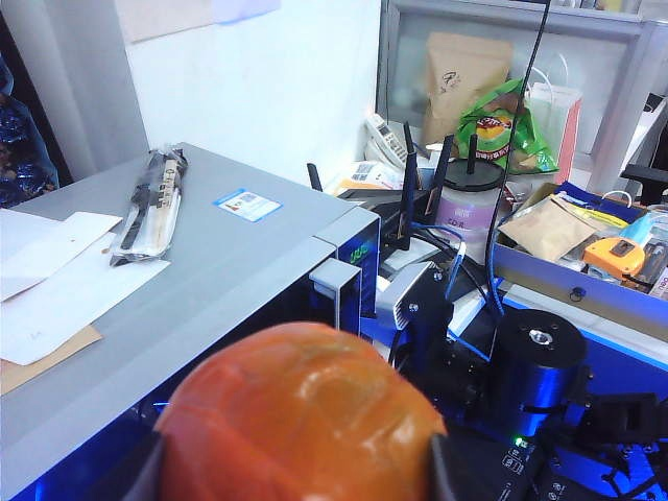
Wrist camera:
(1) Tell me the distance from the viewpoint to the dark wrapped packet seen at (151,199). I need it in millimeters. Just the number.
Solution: 493
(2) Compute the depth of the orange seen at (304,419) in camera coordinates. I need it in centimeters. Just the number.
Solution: 8.9
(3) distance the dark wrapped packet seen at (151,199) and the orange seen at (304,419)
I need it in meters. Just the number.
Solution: 0.454
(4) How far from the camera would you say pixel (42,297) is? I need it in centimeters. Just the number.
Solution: 37.9
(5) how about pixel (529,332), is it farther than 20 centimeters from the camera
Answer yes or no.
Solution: yes
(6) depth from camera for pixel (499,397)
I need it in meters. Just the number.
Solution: 0.355
